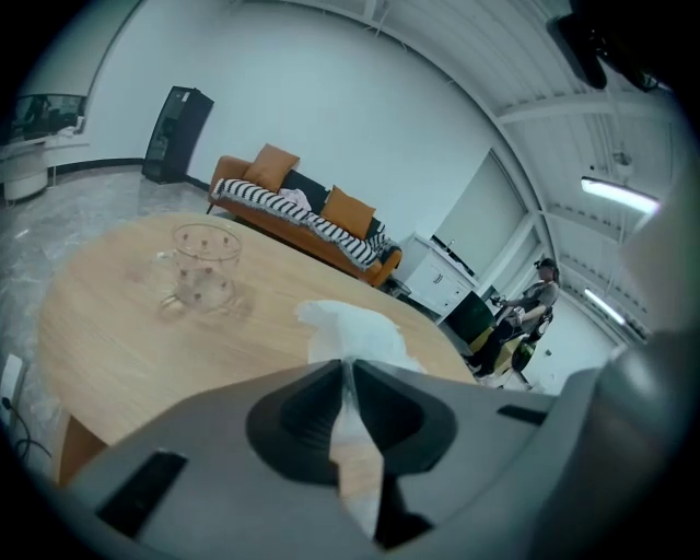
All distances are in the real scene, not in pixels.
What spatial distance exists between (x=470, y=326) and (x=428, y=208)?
1.859 m

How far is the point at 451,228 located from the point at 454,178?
699 mm

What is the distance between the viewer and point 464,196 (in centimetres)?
187.3

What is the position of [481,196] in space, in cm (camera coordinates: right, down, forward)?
(194.8, -122.5, 187.6)

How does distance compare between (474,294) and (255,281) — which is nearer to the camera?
(255,281)

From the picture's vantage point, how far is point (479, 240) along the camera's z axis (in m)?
2.215

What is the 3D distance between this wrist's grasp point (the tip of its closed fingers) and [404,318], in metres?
0.430

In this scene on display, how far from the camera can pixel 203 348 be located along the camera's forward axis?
0.139 m

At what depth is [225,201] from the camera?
3.339 feet

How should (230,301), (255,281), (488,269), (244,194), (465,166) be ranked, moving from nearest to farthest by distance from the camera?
(230,301)
(255,281)
(244,194)
(465,166)
(488,269)

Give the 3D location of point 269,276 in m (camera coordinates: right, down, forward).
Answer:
(-0.156, -0.007, 0.307)

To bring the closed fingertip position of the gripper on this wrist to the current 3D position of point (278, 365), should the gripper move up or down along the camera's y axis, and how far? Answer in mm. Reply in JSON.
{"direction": "down", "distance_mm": 52}

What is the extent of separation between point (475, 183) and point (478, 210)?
413 mm

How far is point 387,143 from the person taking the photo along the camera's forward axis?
1426 millimetres

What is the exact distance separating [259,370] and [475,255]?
3.157 metres

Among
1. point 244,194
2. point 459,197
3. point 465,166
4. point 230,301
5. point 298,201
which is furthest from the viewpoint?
point 459,197

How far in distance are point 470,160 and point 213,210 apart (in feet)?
9.614

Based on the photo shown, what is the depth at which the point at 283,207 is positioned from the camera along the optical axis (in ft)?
3.757

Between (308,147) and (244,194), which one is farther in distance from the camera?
(308,147)

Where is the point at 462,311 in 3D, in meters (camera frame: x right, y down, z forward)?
(1.755, 0.488, 2.240)

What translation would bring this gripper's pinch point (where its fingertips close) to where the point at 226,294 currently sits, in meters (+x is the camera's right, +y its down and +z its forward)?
(-0.189, -0.031, 0.103)

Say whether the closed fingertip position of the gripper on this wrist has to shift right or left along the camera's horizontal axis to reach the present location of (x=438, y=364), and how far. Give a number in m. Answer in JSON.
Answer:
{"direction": "right", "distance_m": 0.232}

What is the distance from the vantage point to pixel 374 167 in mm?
1548

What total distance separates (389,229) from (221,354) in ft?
6.511

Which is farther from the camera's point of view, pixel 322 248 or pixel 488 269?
pixel 488 269

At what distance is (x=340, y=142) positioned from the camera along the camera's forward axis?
1.396 m

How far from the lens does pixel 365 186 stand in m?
1.643
